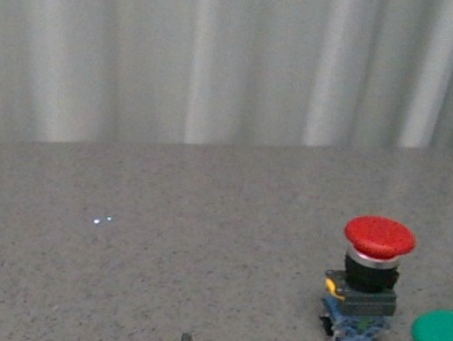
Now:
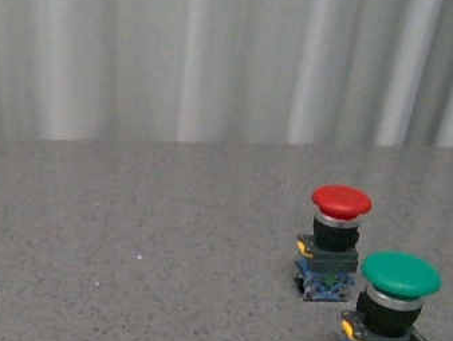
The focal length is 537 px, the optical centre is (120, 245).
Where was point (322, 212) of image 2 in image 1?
[356, 249]
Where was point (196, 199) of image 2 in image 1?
[206, 214]
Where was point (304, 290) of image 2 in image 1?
[333, 333]
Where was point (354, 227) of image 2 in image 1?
[393, 267]
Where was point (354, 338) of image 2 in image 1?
out of view
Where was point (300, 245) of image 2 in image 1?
[330, 283]
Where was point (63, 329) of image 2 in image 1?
out of view
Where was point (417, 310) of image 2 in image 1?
out of view
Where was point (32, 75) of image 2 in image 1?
[27, 72]
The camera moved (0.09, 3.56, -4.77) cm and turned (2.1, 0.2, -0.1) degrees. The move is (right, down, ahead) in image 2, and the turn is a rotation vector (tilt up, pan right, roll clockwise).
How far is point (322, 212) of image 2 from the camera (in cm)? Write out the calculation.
Same point in image 1: (356, 249)
Lens distortion: small
With the camera's turn undone = (356, 249) rotated by (-2.1, -0.2, 0.1) degrees = (354, 269)
Disparity in y = 269 - 212 = 57 px
Pixels from centre = 269 - 245 = 24 px
Depth = (focal length * move down - pixels from centre * move ahead) / disparity = (537 * 3.56 - 24 * (-4.77)) / 57 = (1911.72 - (-114.48)) / 57 = 2026.2 / 57 = 35.5 cm
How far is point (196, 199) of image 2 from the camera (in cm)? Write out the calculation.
Same point in image 1: (206, 214)
Lens distortion: small
With the camera's turn undone = (206, 214) rotated by (-2.1, -0.2, 0.1) degrees = (204, 234)
Disparity in y = 234 - 199 = 35 px
Pixels from centre = 234 - 245 = -11 px
Depth = (focal length * move down - pixels from centre * move ahead) / disparity = (537 * 3.56 - (-11) * (-4.77)) / 35 = (1911.72 - 52.47) / 35 = 1859.25 / 35 = 53.1 cm
